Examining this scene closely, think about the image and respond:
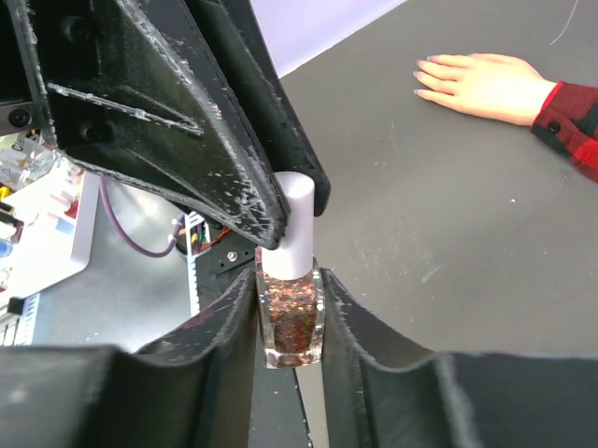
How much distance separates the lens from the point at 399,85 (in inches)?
20.52

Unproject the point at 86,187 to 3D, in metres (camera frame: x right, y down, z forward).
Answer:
(-0.416, -0.078, 0.711)

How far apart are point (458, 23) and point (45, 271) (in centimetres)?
78.0

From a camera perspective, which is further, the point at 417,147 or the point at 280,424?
the point at 417,147

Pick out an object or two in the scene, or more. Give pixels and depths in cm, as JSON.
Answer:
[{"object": "polish bottle", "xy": [291, 329], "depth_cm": 11.9}, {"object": "nails", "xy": [416, 91], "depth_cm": 49.6}, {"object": "table", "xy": [467, 233], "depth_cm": 38.6}]

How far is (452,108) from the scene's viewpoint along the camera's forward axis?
17.83 inches

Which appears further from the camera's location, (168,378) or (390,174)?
(390,174)

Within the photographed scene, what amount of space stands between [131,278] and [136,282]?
1.7 centimetres

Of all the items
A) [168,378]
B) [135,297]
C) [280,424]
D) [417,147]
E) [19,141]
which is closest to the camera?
[168,378]

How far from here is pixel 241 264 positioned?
1.623 ft

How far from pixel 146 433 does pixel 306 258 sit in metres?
0.08

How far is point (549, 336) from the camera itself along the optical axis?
0.32m

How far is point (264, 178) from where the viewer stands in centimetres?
9.5

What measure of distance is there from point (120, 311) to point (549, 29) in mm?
710

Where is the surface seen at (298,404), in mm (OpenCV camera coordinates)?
(0, 188, 384)

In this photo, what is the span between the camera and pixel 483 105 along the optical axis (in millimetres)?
418

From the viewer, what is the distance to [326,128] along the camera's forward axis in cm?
54.8

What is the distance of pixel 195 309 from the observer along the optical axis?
499 mm
